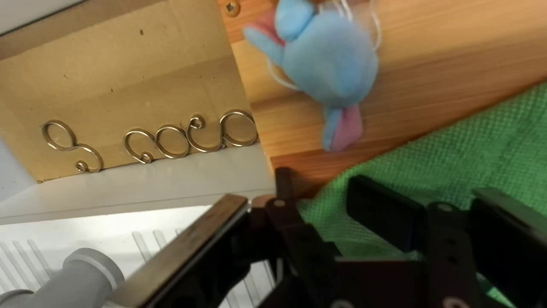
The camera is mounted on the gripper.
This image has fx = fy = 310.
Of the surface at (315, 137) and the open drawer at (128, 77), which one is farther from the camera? the open drawer at (128, 77)
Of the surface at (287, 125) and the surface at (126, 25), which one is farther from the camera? the surface at (126, 25)
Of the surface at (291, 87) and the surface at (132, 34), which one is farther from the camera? the surface at (132, 34)
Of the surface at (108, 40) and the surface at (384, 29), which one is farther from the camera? the surface at (108, 40)
